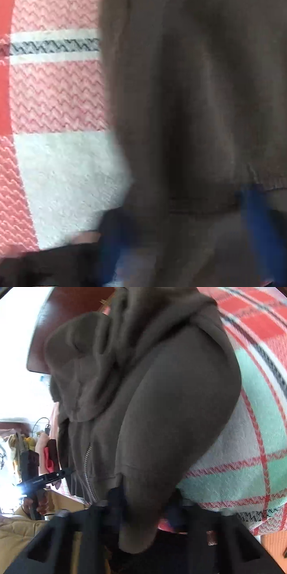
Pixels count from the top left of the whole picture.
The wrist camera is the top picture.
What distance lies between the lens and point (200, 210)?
10.2 cm

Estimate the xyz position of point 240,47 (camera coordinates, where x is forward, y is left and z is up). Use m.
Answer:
(0.092, -0.038, 0.040)

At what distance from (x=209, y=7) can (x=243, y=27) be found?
0.017m

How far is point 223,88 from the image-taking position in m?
0.096

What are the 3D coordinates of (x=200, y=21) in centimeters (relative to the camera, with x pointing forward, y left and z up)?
(9.0, -2.1, 4.9)

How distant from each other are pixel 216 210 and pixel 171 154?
32mm

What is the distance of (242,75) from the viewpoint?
0.095 meters

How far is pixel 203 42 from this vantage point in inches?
3.59

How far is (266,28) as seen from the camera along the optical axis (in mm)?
92

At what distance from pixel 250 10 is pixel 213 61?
1.15 inches

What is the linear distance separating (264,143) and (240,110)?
2.1cm

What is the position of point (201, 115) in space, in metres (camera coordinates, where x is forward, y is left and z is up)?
(0.092, -0.021, 0.011)

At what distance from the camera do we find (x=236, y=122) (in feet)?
0.328

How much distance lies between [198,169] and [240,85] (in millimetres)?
39

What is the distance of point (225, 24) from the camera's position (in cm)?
9.0

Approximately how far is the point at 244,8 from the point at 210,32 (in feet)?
0.063

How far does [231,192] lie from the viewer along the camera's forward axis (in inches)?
3.96

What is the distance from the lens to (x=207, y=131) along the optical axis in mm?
93
